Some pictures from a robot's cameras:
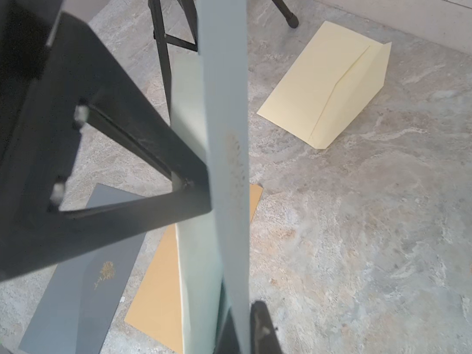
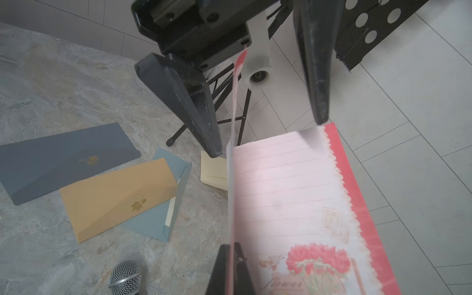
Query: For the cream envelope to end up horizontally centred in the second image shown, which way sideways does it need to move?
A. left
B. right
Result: B
